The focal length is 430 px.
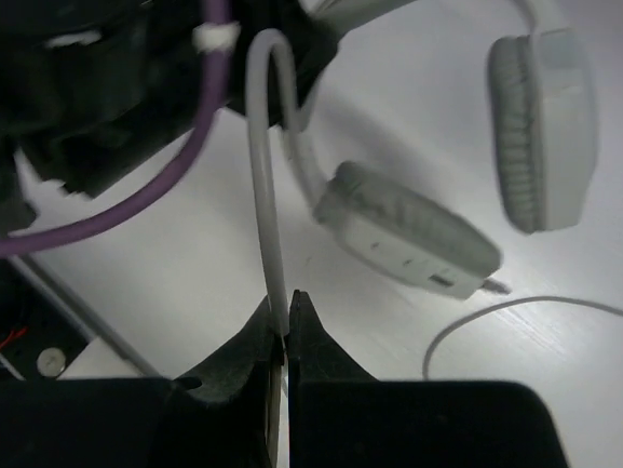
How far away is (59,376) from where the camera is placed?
1.421ft

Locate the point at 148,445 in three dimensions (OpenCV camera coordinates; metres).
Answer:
(-0.012, 0.015, 0.030)

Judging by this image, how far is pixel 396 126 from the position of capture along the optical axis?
46.0 centimetres

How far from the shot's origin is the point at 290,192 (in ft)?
1.491

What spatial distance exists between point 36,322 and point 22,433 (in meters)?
0.495

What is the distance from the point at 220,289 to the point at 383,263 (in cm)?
23.7

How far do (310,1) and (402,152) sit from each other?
20.7 cm

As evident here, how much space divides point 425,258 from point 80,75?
187 mm

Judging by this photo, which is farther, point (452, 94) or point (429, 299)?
point (452, 94)

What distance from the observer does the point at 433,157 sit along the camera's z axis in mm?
452

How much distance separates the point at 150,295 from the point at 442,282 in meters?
0.314

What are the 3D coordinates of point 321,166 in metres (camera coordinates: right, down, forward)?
(0.010, -0.071, 0.457)

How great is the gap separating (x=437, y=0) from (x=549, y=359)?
15.69 inches

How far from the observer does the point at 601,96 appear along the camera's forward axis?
45.3 centimetres

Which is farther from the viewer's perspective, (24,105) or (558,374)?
(558,374)

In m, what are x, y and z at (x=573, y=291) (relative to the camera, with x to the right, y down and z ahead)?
(0.258, 0.056, 0.420)

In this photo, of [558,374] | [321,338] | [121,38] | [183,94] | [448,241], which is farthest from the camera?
[558,374]

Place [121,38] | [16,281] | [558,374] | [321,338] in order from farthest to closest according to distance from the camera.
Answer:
[16,281] → [558,374] → [121,38] → [321,338]

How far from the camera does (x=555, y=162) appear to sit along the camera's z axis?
0.718ft

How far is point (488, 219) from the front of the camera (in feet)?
1.434

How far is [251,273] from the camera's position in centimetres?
44.3

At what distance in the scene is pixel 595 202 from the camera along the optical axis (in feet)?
1.423
